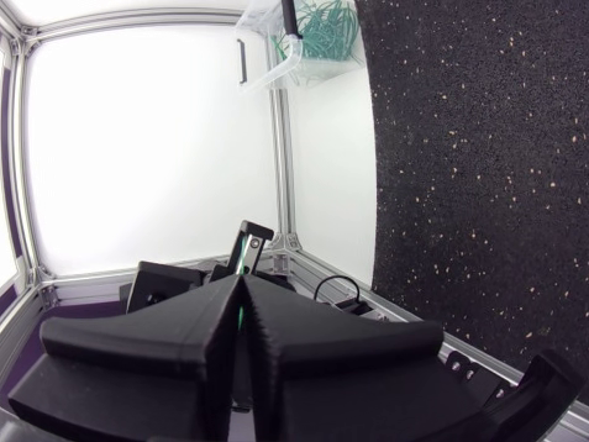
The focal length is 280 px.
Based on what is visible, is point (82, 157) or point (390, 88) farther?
point (82, 157)

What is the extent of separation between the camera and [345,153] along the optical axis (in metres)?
0.571

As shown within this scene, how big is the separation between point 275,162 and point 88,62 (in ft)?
2.005

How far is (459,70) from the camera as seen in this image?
0.288 metres

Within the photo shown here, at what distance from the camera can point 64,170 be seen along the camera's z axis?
1.740ft

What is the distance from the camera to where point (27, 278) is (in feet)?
1.540

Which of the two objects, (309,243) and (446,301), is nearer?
(446,301)

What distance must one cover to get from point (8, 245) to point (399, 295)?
2.869 ft

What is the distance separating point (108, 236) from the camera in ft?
2.024

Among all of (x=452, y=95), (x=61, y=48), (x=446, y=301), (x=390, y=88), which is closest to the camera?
(x=452, y=95)

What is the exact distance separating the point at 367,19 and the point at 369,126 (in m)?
0.204

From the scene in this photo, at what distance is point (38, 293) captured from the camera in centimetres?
47.6

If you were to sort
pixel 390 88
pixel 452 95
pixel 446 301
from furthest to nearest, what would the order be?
pixel 390 88 > pixel 446 301 > pixel 452 95

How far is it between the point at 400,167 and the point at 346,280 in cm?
27.6

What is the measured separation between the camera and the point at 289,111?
2.474 ft

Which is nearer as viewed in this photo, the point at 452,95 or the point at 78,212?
the point at 452,95

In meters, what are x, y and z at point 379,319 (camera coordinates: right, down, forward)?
(0.161, 0.178, 0.479)

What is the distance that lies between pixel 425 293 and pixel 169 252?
0.625 m

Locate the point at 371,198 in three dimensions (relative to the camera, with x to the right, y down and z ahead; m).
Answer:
(0.147, -0.042, 0.521)

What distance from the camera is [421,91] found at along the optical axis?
356 millimetres

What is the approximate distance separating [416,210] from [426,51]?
0.796 feet

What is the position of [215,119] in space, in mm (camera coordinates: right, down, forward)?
(-208, -277, 703)

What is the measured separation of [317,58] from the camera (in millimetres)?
397
